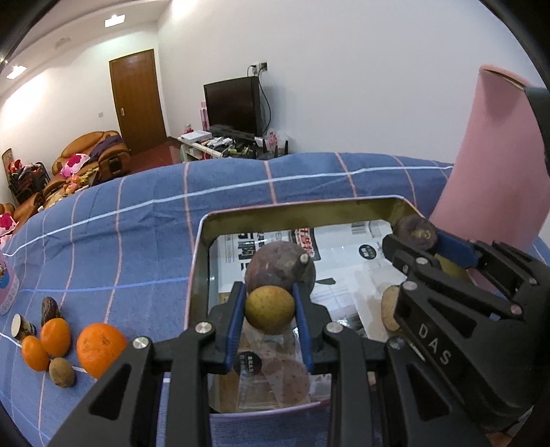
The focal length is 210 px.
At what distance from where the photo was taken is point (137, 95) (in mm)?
2713

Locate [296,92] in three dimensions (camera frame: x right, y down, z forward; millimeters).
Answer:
(175, -889, 1087)

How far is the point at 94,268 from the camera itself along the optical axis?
0.594ft

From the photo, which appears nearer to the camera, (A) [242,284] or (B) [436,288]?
(B) [436,288]

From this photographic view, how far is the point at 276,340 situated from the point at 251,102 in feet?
4.807

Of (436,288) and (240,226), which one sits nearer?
(436,288)

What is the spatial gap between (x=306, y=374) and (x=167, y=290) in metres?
0.135

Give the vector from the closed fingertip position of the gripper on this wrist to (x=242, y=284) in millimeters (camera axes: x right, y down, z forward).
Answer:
(-15, -7, -16)

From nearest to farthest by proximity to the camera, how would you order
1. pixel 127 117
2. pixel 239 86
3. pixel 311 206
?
pixel 311 206 < pixel 239 86 < pixel 127 117

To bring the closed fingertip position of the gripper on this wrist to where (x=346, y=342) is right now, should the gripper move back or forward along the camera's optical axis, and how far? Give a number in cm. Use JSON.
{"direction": "back", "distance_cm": 6.3}

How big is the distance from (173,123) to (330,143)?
3275mm

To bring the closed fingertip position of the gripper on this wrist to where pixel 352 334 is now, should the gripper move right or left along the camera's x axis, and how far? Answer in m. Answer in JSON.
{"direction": "right", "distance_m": 0.033}

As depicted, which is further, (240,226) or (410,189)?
(410,189)

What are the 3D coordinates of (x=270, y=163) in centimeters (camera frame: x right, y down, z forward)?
(0.2, -7.7, 21.9)

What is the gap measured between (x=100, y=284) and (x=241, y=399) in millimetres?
184

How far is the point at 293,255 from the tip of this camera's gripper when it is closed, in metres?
0.027

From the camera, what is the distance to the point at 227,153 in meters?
1.335

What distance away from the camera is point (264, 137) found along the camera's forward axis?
4.638 feet

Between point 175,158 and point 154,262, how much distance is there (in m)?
3.193

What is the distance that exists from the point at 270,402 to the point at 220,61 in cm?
224.6

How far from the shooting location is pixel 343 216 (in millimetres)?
200

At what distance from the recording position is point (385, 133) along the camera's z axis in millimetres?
817

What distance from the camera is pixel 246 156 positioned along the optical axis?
1245 millimetres

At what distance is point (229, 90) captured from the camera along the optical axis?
131.7 centimetres

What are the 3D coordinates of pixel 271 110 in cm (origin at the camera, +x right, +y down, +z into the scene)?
(1.9, -89.3, 132.9)

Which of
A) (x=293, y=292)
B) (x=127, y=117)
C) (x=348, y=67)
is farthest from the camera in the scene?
(x=127, y=117)

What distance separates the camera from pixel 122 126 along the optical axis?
2.844 m
